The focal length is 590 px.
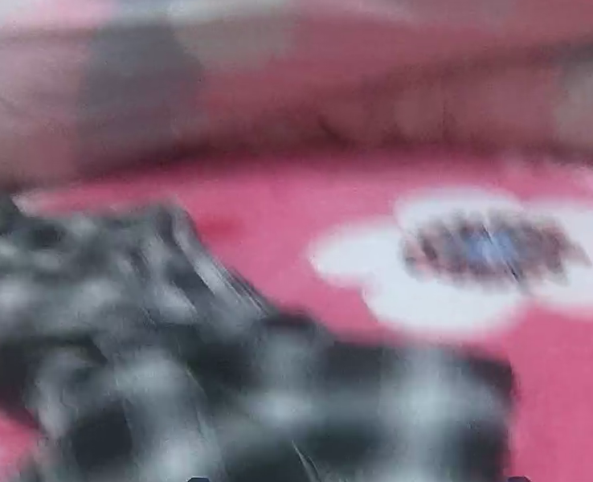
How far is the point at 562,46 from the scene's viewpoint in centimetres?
56.3

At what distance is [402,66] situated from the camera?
585 mm

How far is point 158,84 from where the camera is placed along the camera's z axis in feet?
1.97

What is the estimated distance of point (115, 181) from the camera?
68.1 centimetres

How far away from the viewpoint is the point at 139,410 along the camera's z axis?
244 mm

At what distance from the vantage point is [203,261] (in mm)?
452

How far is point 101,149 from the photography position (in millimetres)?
660

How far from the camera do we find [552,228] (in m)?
0.47

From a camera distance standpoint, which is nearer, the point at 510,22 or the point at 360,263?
the point at 360,263

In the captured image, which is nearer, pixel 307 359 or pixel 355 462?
pixel 355 462

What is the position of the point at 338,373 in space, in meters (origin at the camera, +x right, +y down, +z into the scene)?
(0.019, 0.059, 0.263)

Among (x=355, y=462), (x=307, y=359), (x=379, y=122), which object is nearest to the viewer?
(x=355, y=462)

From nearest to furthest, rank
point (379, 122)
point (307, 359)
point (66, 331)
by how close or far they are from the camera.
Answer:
point (307, 359)
point (66, 331)
point (379, 122)

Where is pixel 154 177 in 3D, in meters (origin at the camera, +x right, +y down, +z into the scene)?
(-0.161, -0.075, 0.671)

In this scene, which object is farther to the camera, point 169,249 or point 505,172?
point 505,172

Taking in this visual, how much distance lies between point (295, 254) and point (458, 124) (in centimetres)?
27.5

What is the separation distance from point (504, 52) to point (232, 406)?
0.48 m

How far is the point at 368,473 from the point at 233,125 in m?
0.52

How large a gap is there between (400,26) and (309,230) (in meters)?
0.21

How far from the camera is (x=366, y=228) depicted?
49.8cm

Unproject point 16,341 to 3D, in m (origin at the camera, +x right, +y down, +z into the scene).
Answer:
(-0.165, 0.053, 0.322)

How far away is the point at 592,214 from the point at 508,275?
147 mm

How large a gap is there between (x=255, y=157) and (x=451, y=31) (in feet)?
0.87
